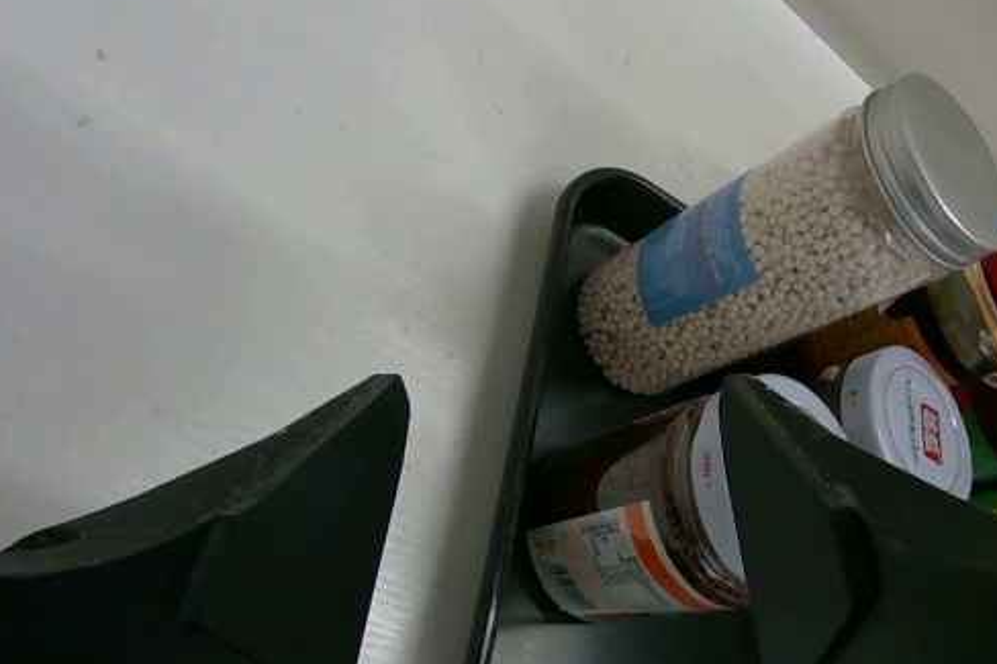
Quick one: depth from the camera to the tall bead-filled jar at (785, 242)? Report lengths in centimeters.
~24.3 cm
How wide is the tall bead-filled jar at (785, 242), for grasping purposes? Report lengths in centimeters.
~5.7 cm
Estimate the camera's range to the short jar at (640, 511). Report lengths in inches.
~8.7 in
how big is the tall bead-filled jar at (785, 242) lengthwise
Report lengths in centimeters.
~15.4 cm
